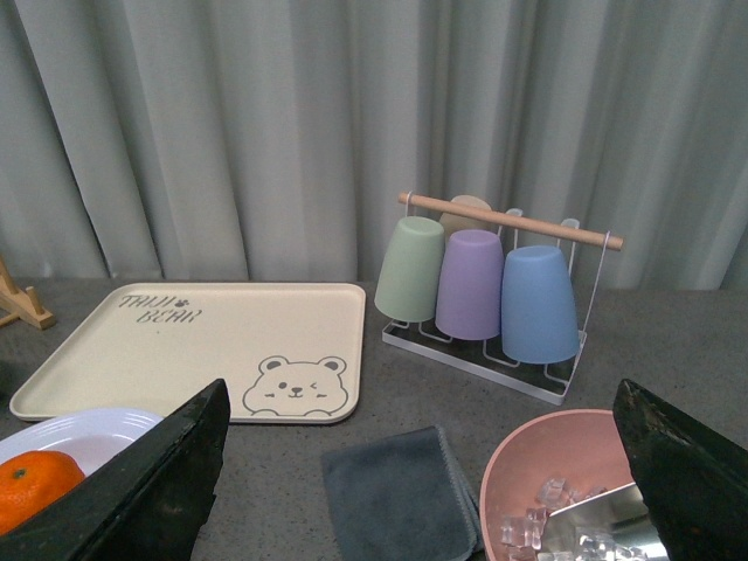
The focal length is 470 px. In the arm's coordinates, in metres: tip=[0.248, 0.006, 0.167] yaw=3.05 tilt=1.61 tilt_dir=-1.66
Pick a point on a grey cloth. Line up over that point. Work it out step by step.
Grey cloth: pixel (401, 499)
Going straight down, the gripper lands: below the picture
Gap right in the picture ≈ 0.006 m
Gap up in the picture ≈ 0.190 m
Picture right, in the arm's axes = (cos(yaw), sin(yaw)) = (cos(3.05), sin(3.05)) = (-0.996, 0.091)
Picture up, in the arm's axes = (-sin(yaw), cos(yaw)) = (-0.091, -0.996)
Move = gap right · picture right + gap up · picture up = 0.006 · (-0.996, 0.091) + 0.190 · (-0.091, -0.996) = (-0.023, -0.189) m
Goal = tip + move = (0.248, 0.006) + (-0.023, -0.189) = (0.225, -0.183) m
Distance to move = √((-0.023)² + (-0.189)²) = 0.190 m
Lined up before the move (within 0.02 m)? 0.190 ≥ 0.02, so no
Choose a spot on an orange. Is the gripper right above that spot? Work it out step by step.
Orange: pixel (35, 478)
Going straight down, the gripper lands: below the picture
Gap right in the picture ≈ -0.272 m
Gap up in the picture ≈ 0.160 m
Picture right, in the arm's axes = (cos(yaw), sin(yaw)) = (cos(3.05), sin(3.05)) = (-0.996, 0.091)
Picture up, in the arm's axes = (-sin(yaw), cos(yaw)) = (-0.091, -0.996)
Move = gap right · picture right + gap up · picture up = -0.272 · (-0.996, 0.091) + 0.160 · (-0.091, -0.996) = (0.256, -0.184) m
Goal = tip + move = (0.248, 0.006) + (0.256, -0.184) = (0.504, -0.178) m
Distance to move = √(0.256² + (-0.184)²) = 0.315 m
Lined up (within 0.02 m)? 0.315 ≥ 0.02, so no
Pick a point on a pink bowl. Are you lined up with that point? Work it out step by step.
Pink bowl: pixel (575, 444)
Going straight down, the gripper lands: below the picture
Gap right in the picture ≈ 0.147 m
Gap up in the picture ≈ 0.194 m
Picture right, in the arm's axes = (cos(yaw), sin(yaw)) = (cos(3.05), sin(3.05)) = (-0.996, 0.091)
Picture up, in the arm's axes = (-sin(yaw), cos(yaw)) = (-0.091, -0.996)
Move = gap right · picture right + gap up · picture up = 0.147 · (-0.996, 0.091) + 0.194 · (-0.091, -0.996) = (-0.164, -0.180) m
Goal = tip + move = (0.248, 0.006) + (-0.164, -0.180) = (0.084, -0.174) m
Distance to move = √((-0.164)² + (-0.180)²) = 0.244 m
Lined up (within 0.02 m)? 0.244 ≥ 0.02, so no
